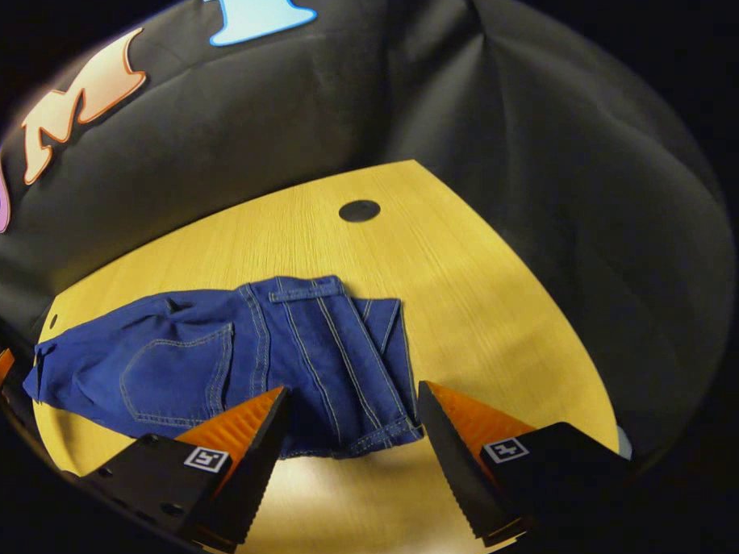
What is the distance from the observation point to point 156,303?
0.759 feet

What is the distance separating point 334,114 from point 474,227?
31.3 centimetres

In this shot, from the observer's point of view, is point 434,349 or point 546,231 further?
point 546,231

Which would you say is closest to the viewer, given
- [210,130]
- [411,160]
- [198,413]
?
[198,413]

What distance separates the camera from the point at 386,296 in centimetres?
23.2

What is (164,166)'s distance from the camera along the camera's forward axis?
298 mm

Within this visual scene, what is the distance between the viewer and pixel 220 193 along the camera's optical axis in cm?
38.6

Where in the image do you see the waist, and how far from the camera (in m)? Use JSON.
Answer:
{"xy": [307, 291], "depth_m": 0.214}

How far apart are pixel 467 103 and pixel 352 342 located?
1.798 feet

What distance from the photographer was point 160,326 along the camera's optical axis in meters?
0.205

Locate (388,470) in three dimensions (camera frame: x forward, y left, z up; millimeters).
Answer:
(126, -16, -146)

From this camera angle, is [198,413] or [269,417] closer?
[269,417]

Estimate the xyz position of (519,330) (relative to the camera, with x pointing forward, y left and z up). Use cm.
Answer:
(18.9, -12.8, -5.0)

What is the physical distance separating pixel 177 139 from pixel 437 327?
1.586ft

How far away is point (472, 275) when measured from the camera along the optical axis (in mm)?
239

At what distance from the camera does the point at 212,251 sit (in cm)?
32.2

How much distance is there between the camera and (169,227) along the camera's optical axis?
1.258ft

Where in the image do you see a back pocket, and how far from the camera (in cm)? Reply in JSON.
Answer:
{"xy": [179, 368], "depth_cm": 17.0}

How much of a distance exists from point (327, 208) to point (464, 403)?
1.076ft
